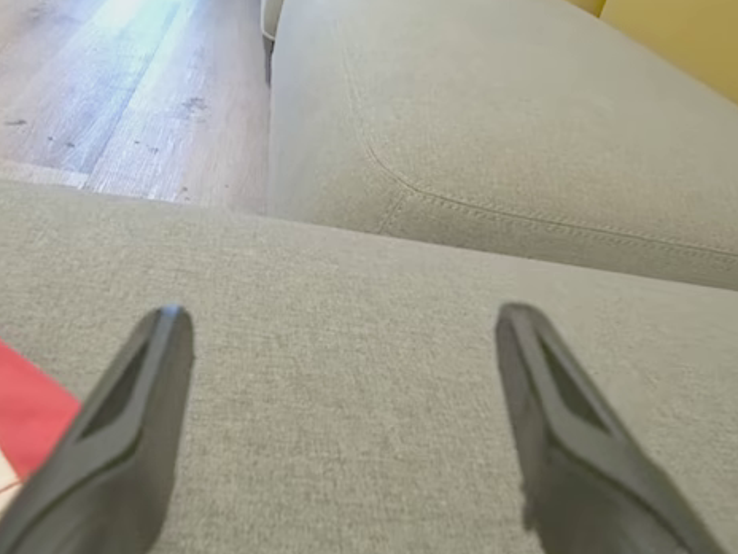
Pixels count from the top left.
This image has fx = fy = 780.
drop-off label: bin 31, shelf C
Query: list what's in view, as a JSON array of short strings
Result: ["two grey gripper fingers", "grey fabric surface", "grey upholstered cushion with seam", "wood-look floor", "red item at left edge", "yellow item at top right"]
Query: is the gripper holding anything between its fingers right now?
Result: No, nothing's between them.
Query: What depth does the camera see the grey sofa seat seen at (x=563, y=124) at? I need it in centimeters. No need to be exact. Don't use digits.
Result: Sixty-five centimetres
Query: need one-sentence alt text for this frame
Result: Two gripper fingers reach over grey upholstery, with a wood-look floor behind.
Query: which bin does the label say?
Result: Bin 31
